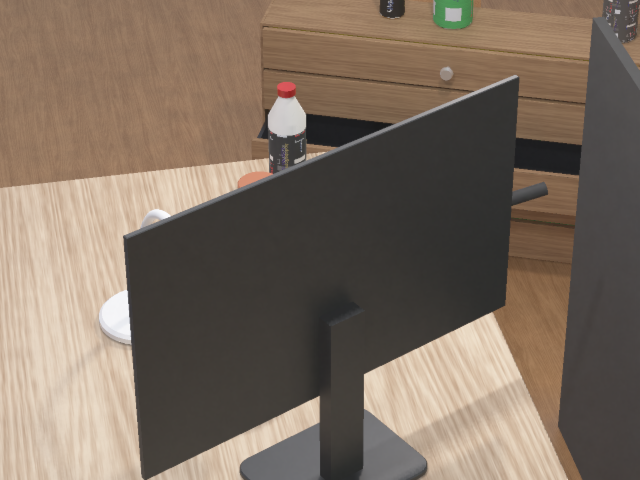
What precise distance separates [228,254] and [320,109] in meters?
1.860

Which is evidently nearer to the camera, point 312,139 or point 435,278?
point 435,278

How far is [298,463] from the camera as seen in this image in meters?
2.678

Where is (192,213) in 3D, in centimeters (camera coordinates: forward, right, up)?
(227.9, -14.8, 3.1)

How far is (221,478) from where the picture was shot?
2668 mm

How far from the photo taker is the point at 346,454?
263.1cm

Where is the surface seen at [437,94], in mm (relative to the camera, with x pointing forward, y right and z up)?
(4096, 246, 304)

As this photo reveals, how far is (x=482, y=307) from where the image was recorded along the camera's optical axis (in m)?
2.709

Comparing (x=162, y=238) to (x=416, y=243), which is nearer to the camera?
(x=162, y=238)

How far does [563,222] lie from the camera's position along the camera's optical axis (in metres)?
4.207

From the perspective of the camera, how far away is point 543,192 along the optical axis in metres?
3.121

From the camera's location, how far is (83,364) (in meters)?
2.873

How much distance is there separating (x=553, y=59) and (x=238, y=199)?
1800 mm

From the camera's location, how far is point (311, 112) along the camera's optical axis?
4.191m

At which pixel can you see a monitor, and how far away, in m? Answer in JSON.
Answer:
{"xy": [320, 291], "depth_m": 2.483}

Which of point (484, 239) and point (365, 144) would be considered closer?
point (365, 144)

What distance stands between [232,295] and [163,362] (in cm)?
11.7

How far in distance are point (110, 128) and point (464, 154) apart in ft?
7.616
